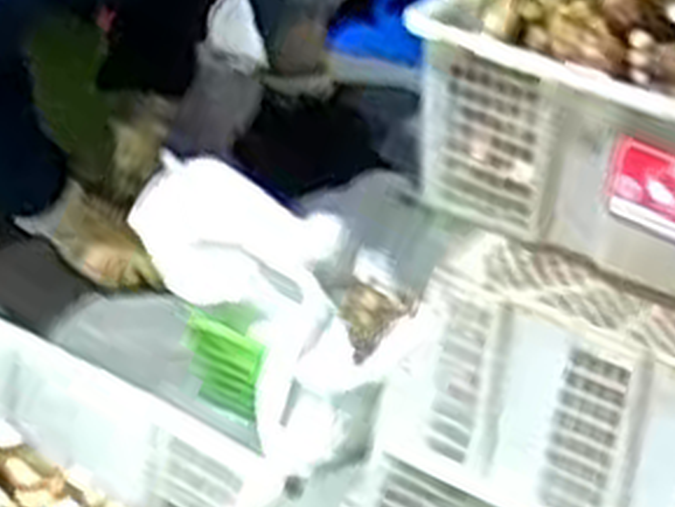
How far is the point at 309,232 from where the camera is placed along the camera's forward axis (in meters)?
1.646

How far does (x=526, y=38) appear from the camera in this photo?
4.050ft

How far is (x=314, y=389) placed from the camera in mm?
1441

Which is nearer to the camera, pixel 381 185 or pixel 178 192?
pixel 178 192

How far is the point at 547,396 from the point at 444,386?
93 millimetres

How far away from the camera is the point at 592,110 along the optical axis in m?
1.115

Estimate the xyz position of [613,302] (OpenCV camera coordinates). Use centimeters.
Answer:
(21.0, 3.8, 116.3)

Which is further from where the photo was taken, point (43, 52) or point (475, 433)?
point (43, 52)

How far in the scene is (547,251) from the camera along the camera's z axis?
47.45 inches

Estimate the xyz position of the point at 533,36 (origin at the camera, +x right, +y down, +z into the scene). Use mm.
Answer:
(158, -175, 1232)

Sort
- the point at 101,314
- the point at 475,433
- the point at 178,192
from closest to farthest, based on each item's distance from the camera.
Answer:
the point at 475,433
the point at 178,192
the point at 101,314

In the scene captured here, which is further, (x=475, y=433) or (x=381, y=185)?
(x=381, y=185)

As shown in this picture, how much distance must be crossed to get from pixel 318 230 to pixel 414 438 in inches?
18.07

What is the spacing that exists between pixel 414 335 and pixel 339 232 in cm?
27.9

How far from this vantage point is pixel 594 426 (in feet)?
3.707

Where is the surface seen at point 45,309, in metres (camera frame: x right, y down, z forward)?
(-0.310, 0.060, 1.676)

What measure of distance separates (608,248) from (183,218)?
0.489m

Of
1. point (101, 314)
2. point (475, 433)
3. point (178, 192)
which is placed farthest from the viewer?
point (101, 314)

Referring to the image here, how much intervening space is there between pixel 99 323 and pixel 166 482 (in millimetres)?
447

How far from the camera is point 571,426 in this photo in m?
1.141

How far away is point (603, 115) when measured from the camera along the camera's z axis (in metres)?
1.110

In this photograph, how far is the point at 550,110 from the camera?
114.1 cm

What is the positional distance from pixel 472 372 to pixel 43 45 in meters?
0.691
